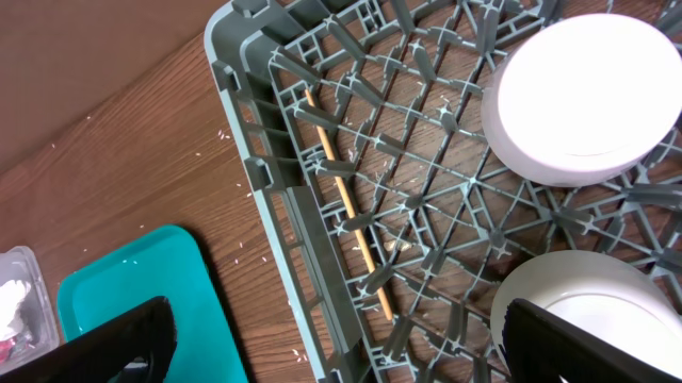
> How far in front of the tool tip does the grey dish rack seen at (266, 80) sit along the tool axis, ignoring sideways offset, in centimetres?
31.5
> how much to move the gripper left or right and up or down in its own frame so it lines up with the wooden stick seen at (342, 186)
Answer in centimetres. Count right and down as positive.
[0.3, 6.6]
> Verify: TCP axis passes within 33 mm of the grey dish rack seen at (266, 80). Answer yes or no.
no
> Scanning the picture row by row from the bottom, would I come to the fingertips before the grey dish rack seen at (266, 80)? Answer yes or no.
yes
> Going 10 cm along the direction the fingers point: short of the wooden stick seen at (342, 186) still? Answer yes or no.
yes
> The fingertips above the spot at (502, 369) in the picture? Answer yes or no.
yes
